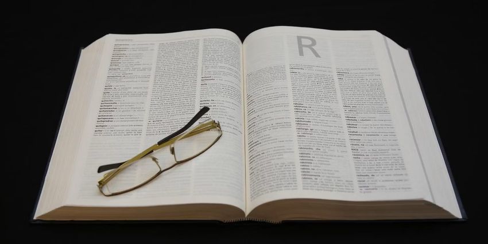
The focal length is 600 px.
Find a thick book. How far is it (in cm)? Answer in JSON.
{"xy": [267, 123], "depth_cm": 61.6}
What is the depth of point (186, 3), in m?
0.78
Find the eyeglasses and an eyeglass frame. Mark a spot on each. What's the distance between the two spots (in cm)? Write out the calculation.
Eyeglasses: at (151, 161), depth ≈ 59.7 cm
Eyeglass frame: at (160, 146), depth ≈ 60.1 cm
Gap in the image plane ≈ 1.7 cm
Depth gap = 60.1 − 59.7 = 0.4 cm
Distance = √(gap in the image plane² + depth gap²) = √(1.7² + 0.4²) = 1.7 cm
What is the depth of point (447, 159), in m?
0.63
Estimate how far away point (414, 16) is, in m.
0.76
